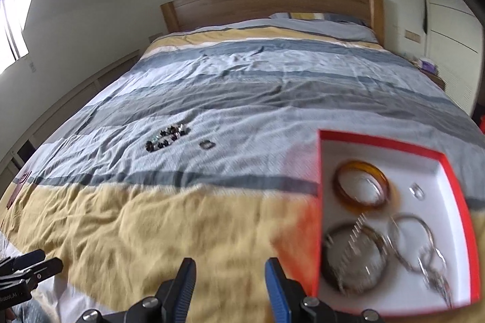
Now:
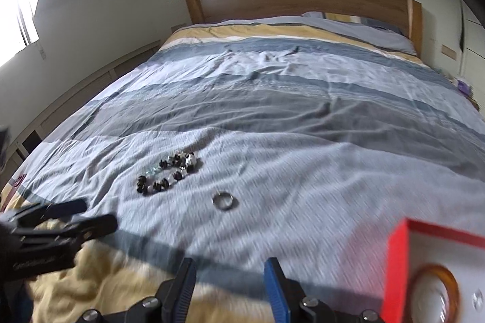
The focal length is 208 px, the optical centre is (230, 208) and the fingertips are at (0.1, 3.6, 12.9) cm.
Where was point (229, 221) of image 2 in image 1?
[210, 153]
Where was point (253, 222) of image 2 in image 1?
[226, 152]
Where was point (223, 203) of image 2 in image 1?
[206, 146]
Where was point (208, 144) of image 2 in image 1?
[193, 118]
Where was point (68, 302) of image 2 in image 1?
[94, 226]
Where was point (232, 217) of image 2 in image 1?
[212, 151]
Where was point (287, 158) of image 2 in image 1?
[247, 119]
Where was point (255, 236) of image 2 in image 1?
[227, 158]
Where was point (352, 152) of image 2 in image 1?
[293, 111]
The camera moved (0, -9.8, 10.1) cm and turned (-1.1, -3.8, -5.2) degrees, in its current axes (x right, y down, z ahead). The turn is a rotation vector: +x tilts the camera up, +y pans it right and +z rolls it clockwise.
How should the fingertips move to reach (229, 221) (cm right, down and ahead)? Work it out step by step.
Match in image 1: (210, 153)
Lens distortion: small
Corrected for the turn = (210, 153) rotated by (1.1, 3.8, 5.2) degrees = (229, 148)
Shift in y = 148 − 221 = -73 px
Pixels from centre = 148 − 208 = -60 px
Depth = (focal length × move down − pixels from centre × move ahead) ÷ shift = (208 × (-9.8) − (-60) × 10.1) ÷ (-73) = (-2038.4 − (-606)) ÷ (-73) = -1432.4 ÷ (-73) = 19.6 cm
Right of the camera = (x − centre x) × depth ÷ focal length = (229 − 230) × 19.6 ÷ 208 = -0.1 cm
Down from the camera = (y − centre y) × depth ÷ focal length = (221 − 208) × 19.6 ÷ 208 = 1.2 cm
Offset = (right, down, depth) − fingertips = (-0.1, 1.2, 19.6) − (0.1, 3.6, 12.9) = (-0.2, -2.4, 6.7) cm
Between the fingers? no
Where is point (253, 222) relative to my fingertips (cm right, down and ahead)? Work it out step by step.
Match in image 1: (226, 152)
Lens distortion: small
Corrected for the turn = (226, 152) rotated by (1.1, 3.8, 5.2) degrees = (245, 148)
Shift in y = 148 − 222 = -74 px
Pixels from centre = 148 − 208 = -60 px
Depth = (focal length × move down − pixels from centre × move ahead) ÷ shift = (208 × (-9.8) − (-60) × 10.1) ÷ (-74) = (-2038.4 − (-606)) ÷ (-74) = -1432.4 ÷ (-74) = 19.4 cm
Right of the camera = (x − centre x) × depth ÷ focal length = (253 − 230) × 19.4 ÷ 208 = 2.1 cm
Down from the camera = (y − centre y) × depth ÷ focal length = (222 − 208) × 19.4 ÷ 208 = 1.3 cm
Offset = (right, down, depth) − fingertips = (2.1, 1.3, 19.4) − (0.1, 3.6, 12.9) = (2.0, -2.3, 6.5) cm
Between the fingers? no
